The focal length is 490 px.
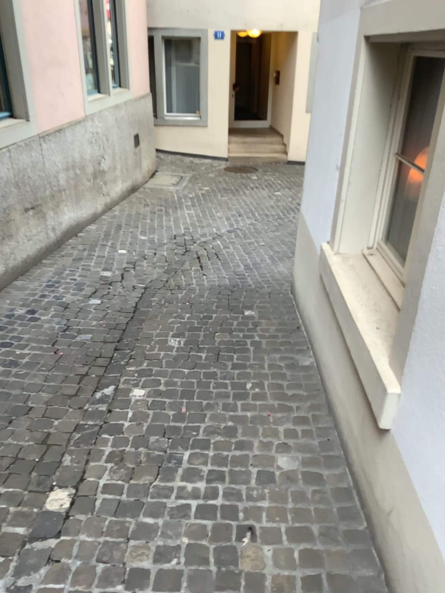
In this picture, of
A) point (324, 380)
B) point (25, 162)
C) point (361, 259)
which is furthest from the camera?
point (25, 162)

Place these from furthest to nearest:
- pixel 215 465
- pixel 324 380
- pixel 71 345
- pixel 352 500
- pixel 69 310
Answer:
pixel 69 310
pixel 71 345
pixel 324 380
pixel 215 465
pixel 352 500

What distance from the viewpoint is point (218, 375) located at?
9.65ft

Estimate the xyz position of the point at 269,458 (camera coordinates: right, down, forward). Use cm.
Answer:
(22, 77, 225)

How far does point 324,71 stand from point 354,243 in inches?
40.2

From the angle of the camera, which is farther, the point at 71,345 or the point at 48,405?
the point at 71,345

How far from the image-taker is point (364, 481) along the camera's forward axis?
1.89m

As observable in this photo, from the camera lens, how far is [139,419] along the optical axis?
254cm

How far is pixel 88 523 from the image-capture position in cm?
190

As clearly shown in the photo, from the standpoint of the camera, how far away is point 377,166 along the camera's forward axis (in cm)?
241

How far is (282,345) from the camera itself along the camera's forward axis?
327cm

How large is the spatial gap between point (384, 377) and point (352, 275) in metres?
0.80

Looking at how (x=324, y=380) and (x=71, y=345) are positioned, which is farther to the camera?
(x=71, y=345)

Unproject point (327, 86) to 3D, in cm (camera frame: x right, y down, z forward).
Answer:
(60, -116, 279)

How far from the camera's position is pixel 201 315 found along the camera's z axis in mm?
3734

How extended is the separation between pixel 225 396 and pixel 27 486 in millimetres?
1094

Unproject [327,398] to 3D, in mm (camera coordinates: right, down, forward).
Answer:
(566, 584, 2648)

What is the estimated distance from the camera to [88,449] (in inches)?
90.9

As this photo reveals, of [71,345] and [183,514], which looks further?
[71,345]

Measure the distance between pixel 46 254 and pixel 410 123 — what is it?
3.59 metres

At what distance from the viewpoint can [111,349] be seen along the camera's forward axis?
322 cm

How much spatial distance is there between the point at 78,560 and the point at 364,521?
106 cm

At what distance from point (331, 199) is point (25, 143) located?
118 inches
